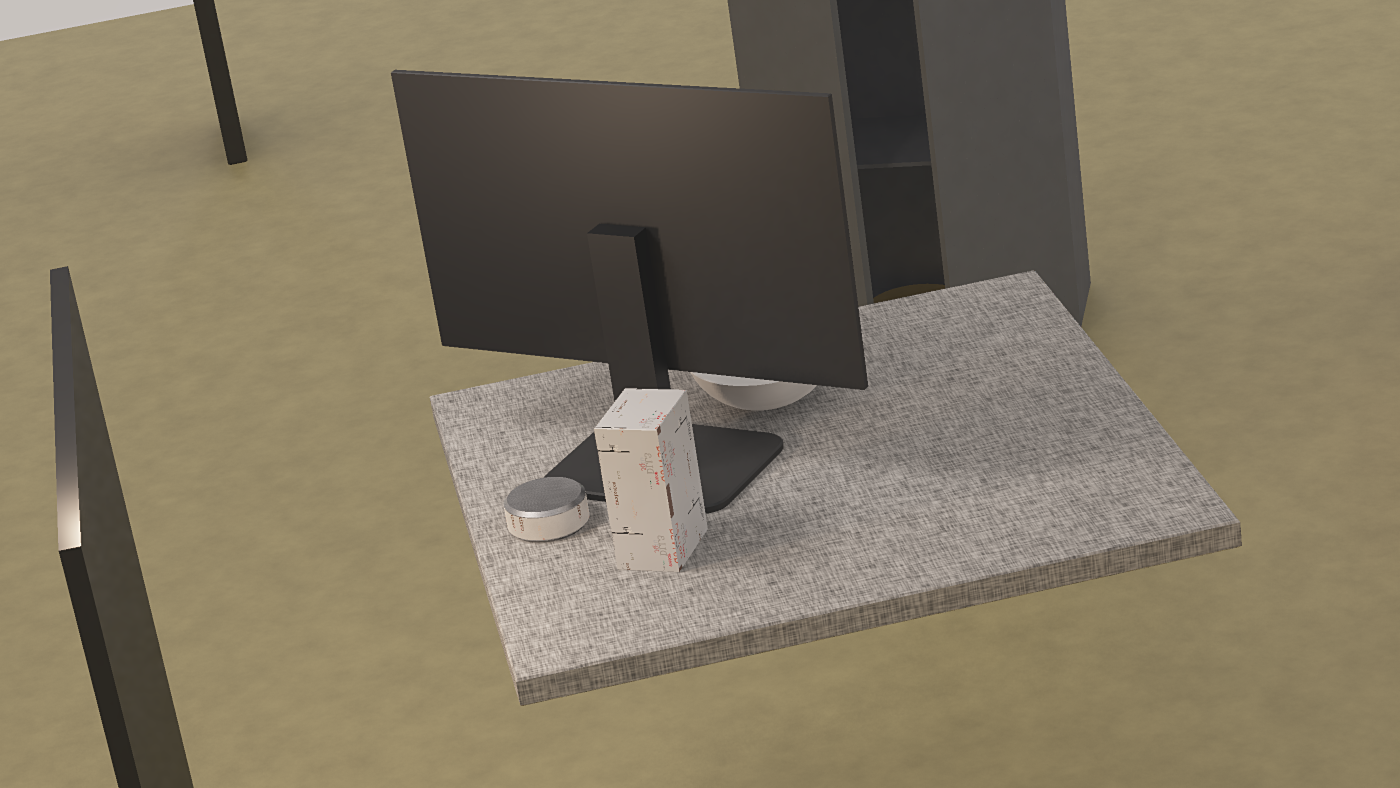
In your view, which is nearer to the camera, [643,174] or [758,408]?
[643,174]

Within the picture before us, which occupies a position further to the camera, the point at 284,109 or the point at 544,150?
the point at 284,109

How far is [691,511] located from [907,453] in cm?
26.9

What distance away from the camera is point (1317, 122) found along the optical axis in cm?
591.4

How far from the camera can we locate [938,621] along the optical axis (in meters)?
4.415

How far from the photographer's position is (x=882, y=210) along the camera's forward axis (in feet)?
17.744

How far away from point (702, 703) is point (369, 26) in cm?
329.5

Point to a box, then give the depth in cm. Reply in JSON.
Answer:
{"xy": [651, 479], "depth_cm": 305.0}

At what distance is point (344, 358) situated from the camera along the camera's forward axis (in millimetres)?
5534

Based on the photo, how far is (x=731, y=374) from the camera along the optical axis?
10.495 ft

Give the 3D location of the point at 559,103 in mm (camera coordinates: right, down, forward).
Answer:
(-141, -292, 3151)

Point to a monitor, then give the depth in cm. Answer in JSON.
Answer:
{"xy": [638, 238], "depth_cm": 315.5}

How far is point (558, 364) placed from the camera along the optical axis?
5386 mm

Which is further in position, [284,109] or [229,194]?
[284,109]

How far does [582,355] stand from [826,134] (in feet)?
1.371

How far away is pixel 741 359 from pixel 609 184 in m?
0.222

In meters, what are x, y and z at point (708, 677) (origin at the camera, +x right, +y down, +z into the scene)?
(0.012, 0.394, 4.362)

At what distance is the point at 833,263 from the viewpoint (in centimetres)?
307.8

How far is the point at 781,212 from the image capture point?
10.106ft
